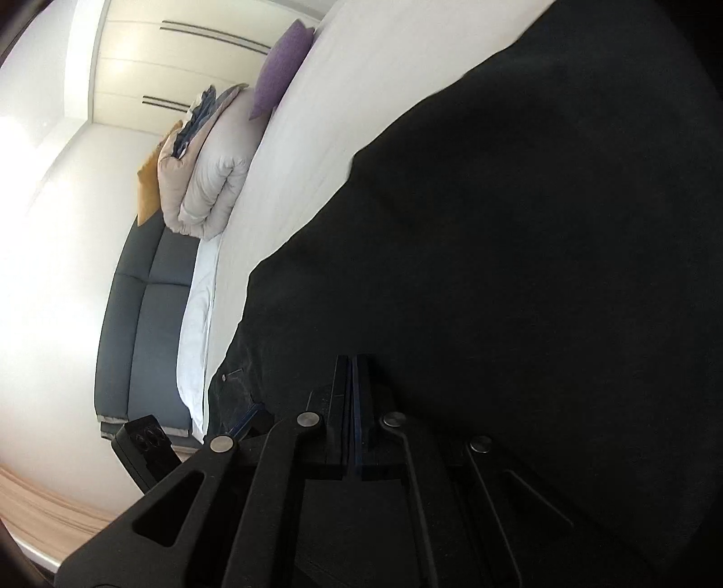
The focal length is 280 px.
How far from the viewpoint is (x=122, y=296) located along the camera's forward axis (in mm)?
1301

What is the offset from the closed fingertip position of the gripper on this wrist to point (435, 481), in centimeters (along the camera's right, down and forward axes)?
(1.8, 0.8, -7.5)

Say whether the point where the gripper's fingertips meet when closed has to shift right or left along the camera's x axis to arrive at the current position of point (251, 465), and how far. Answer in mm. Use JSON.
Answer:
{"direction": "left", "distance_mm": 30}

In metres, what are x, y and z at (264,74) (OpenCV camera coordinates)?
(-0.320, -0.771, 0.725)

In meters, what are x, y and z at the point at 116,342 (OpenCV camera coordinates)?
(-1.391, 0.282, 1.176)

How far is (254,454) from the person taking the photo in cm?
6.9

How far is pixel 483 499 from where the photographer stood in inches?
1.99

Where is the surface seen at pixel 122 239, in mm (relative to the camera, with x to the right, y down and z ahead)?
(-1681, -393, 1479)

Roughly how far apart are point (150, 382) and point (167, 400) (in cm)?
14.5

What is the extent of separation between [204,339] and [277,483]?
1.252 metres

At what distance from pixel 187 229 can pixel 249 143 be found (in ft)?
2.123

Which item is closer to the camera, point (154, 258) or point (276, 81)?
point (276, 81)

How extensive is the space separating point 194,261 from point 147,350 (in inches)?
26.19

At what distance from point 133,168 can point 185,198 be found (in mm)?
1526

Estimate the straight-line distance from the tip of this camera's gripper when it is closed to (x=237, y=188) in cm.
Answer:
105.5

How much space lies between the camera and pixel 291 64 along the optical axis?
701 millimetres

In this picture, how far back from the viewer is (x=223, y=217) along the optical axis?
1146 mm

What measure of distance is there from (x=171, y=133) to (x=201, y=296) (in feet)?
2.656

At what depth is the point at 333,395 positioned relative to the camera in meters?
0.098

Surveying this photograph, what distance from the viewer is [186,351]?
1147mm

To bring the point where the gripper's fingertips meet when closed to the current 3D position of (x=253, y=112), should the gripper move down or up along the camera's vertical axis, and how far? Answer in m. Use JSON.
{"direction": "up", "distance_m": 0.730}

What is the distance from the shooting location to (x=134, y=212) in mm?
1594

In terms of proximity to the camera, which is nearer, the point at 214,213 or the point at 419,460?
the point at 419,460

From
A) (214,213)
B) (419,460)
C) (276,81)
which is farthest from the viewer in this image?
(214,213)

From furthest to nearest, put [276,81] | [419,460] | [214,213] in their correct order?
[214,213], [276,81], [419,460]

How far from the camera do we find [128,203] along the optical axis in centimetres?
157.8

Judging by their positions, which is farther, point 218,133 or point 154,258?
point 154,258
